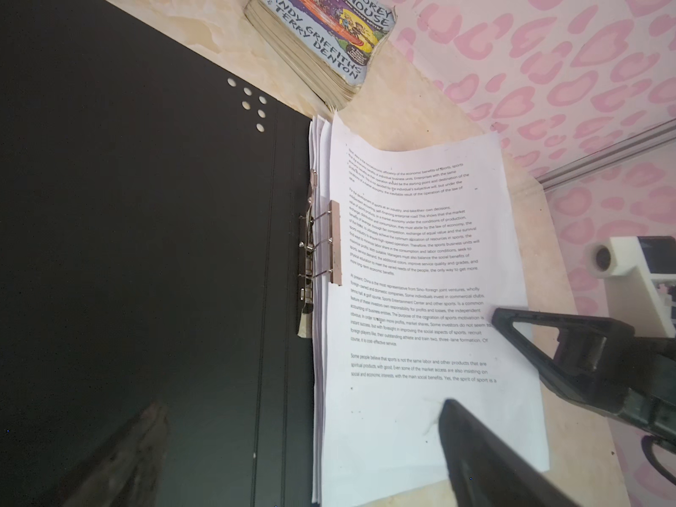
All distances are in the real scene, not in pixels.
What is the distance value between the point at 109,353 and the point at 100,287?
1.31 inches

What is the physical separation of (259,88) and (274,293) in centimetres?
18.0

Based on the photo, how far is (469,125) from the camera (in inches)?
22.99

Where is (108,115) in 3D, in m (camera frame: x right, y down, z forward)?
(-0.145, -0.082, 0.162)

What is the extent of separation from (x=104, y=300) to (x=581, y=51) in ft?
2.479

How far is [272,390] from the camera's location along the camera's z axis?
0.187 metres

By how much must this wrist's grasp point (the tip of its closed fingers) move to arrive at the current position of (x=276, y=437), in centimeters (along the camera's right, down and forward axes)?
(-2.8, 6.1, 8.8)

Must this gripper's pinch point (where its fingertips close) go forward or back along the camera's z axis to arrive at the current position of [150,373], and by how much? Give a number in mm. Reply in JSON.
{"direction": "forward", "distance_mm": 51}

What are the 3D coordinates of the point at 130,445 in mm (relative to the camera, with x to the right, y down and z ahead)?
(-54, 47, 69)

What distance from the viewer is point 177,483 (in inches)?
5.53

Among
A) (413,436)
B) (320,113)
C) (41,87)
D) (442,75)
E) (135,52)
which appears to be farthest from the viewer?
(442,75)

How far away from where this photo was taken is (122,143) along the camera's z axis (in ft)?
0.537

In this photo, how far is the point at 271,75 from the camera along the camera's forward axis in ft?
0.886

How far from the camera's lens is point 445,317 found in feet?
0.988

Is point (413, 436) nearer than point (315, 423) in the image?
No

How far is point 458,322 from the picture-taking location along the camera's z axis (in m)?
0.302

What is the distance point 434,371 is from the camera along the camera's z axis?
0.281m

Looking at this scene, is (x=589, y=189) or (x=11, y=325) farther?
(x=589, y=189)

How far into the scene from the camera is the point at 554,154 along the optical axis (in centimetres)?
75.2

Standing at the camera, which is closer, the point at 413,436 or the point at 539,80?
the point at 413,436

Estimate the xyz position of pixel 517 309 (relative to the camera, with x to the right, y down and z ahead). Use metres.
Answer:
(0.166, 0.049, 0.291)

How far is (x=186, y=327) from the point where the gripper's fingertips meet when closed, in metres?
0.105

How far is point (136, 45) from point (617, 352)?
42.6cm

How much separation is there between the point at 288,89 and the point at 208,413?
0.272 m

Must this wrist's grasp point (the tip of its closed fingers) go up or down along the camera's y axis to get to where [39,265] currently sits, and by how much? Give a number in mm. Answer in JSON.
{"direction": "up", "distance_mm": 44}

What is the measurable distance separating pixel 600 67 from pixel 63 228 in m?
0.804

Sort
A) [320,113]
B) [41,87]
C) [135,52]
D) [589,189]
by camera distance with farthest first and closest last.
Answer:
[589,189] > [320,113] > [135,52] > [41,87]
